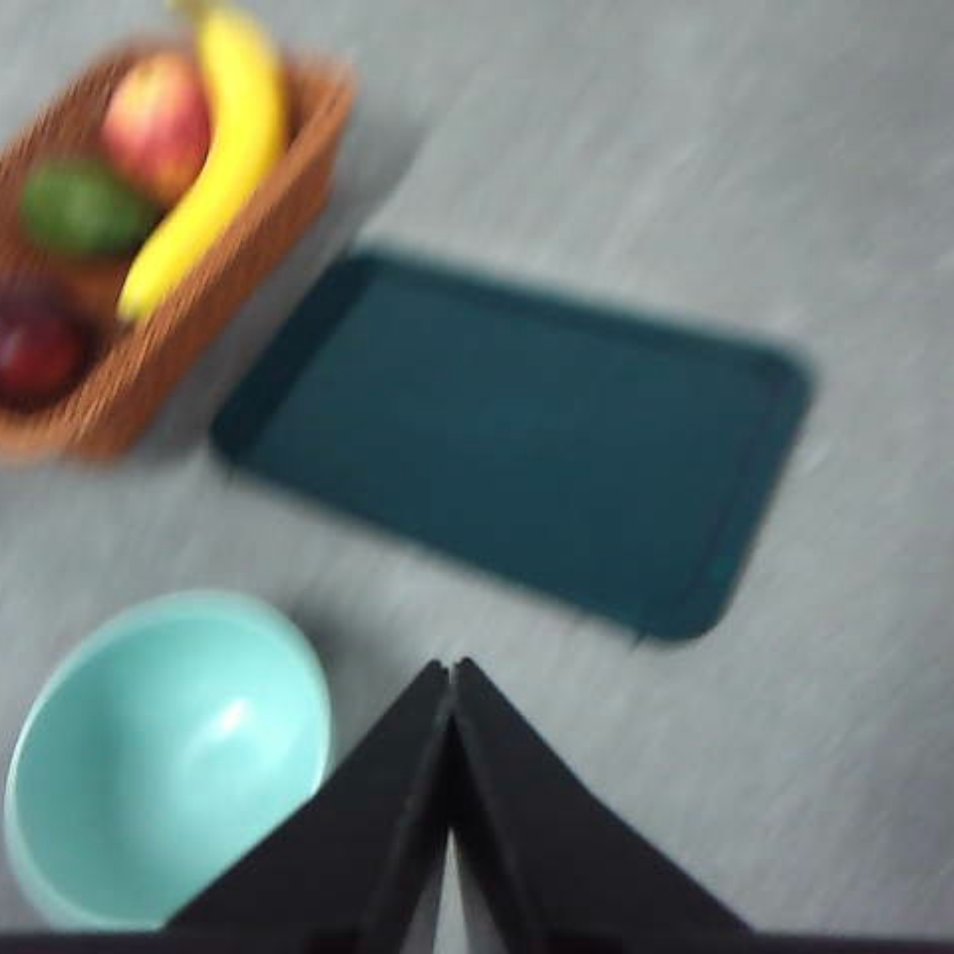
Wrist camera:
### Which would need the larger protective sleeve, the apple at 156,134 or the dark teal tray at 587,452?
The dark teal tray

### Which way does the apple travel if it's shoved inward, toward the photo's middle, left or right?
Right

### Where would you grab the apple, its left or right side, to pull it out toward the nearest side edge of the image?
Left

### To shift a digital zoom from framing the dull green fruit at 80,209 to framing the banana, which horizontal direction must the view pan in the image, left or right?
Right

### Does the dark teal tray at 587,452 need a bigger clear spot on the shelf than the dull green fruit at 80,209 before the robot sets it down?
Yes

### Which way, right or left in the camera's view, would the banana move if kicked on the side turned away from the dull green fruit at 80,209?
Left

